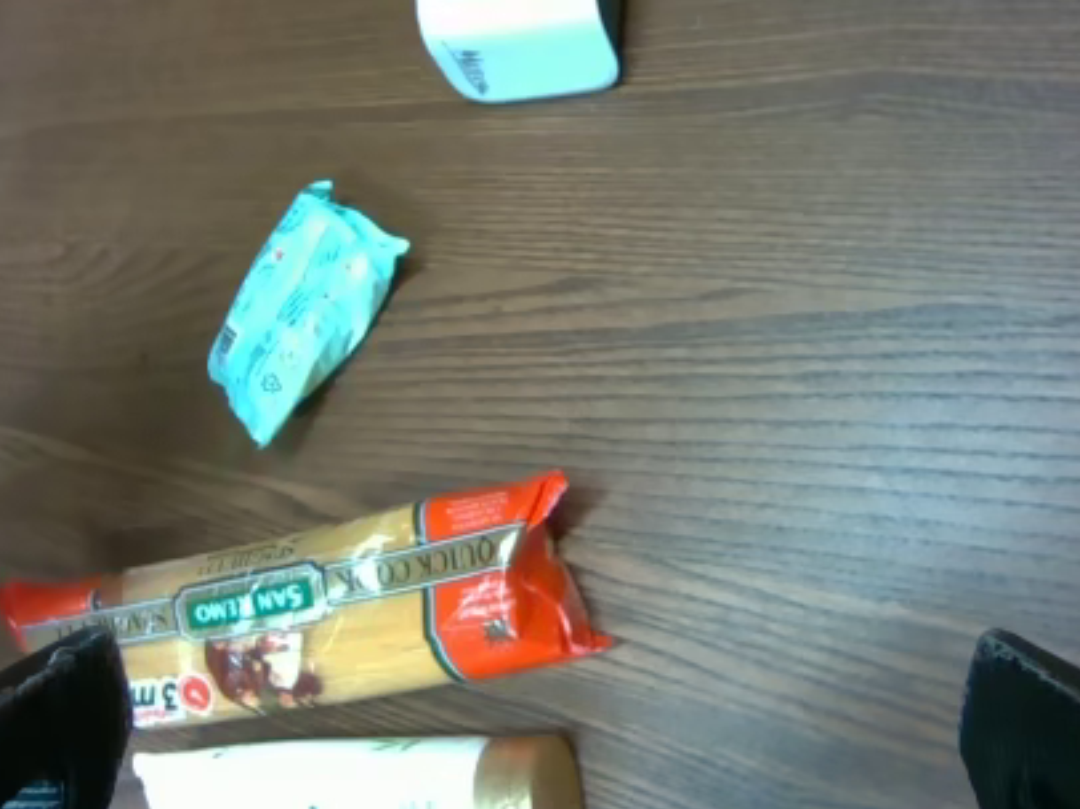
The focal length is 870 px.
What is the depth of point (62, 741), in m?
0.08
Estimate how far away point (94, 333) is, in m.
0.53
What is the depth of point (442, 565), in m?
0.35
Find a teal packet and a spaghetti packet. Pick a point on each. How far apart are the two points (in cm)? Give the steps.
Teal packet: at (315, 288), depth ≈ 43.6 cm
Spaghetti packet: at (408, 600), depth ≈ 35.7 cm
Gap in the image plane ≈ 14.8 cm
Depth gap = 43.6 - 35.7 = 7.9 cm
Straight-line distance = √(gap in the image plane² + depth gap²) = √(14.8² + 7.9²) = 16.8 cm
